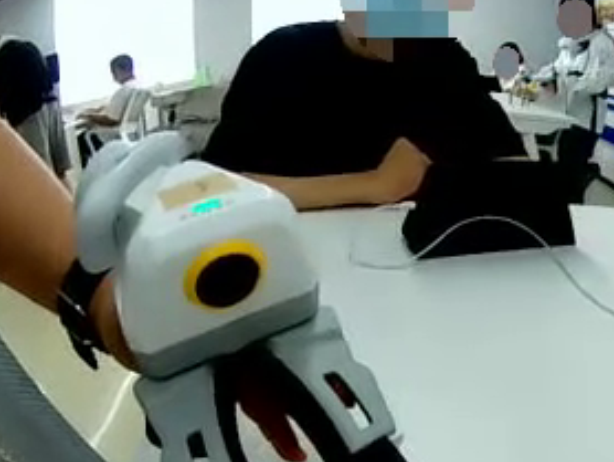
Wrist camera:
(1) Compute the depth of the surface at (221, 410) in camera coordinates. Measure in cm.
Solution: Its depth is about 16.8 cm.
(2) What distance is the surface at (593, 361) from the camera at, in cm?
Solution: Around 32.4 cm.
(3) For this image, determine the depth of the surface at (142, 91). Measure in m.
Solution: That's 3.796 m.
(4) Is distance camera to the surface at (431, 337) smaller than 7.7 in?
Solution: no
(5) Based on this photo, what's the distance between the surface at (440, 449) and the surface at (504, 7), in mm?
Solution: The distance is about 4746 mm.
